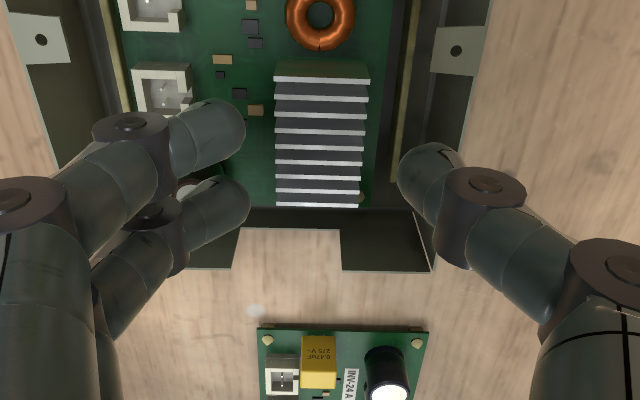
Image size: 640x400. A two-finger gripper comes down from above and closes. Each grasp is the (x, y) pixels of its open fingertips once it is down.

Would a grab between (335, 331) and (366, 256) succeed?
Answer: No

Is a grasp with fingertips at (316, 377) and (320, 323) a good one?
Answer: Yes

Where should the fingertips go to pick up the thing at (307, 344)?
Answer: [[281, 351], [354, 352]]

